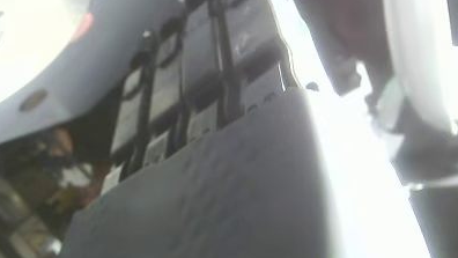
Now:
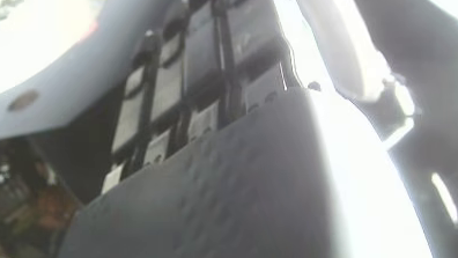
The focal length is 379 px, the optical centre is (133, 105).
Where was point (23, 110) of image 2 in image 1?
[35, 108]
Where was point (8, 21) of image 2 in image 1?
out of view
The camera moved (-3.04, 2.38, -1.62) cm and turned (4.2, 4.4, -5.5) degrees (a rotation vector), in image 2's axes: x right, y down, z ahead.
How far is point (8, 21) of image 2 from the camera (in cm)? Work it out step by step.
Match in image 1: out of view, so can't triangulate
Estimated depth ≈ 32.0 cm
